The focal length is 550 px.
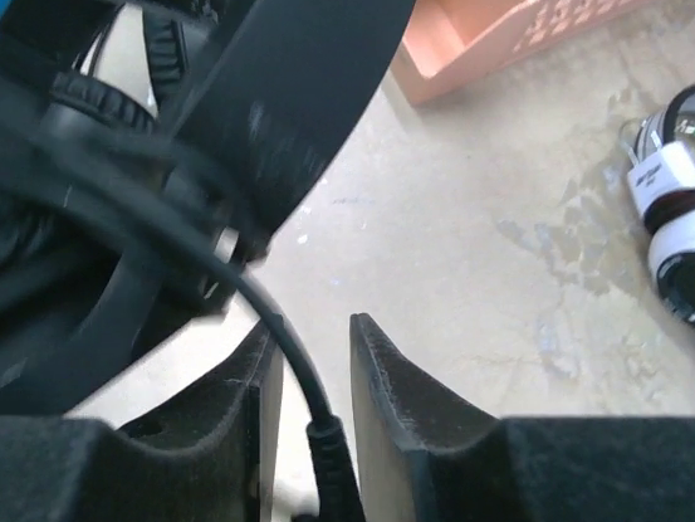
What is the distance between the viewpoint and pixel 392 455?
0.072m

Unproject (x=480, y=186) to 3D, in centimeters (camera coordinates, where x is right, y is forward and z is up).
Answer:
(9.7, 40.7, 5.4)

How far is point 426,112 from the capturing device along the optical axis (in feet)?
1.358

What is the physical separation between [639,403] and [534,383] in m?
0.076

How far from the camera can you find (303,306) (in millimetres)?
377

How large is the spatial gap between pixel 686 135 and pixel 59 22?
0.441m

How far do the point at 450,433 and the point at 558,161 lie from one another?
0.386m

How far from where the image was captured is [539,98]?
426 millimetres

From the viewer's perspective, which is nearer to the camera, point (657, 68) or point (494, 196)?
point (494, 196)

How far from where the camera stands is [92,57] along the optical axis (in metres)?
0.391

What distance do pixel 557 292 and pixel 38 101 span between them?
0.344m

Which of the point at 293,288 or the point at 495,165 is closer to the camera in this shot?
the point at 293,288

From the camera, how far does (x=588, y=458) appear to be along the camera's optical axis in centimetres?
3.3

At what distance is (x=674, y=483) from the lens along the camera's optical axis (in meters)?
0.032

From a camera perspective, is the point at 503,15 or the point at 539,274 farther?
the point at 539,274

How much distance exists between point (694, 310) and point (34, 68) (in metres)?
0.391

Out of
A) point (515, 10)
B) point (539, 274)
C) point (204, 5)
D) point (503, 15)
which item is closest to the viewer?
point (204, 5)

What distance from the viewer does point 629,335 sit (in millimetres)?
396

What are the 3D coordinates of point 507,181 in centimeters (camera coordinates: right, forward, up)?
(11.7, 41.0, 5.8)

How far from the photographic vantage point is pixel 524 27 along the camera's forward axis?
0.370 m

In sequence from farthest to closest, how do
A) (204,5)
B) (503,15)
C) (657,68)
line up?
(657,68), (503,15), (204,5)

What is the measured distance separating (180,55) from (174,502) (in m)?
0.295

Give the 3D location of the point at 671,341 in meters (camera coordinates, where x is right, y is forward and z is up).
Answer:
(0.232, 0.398, -0.058)
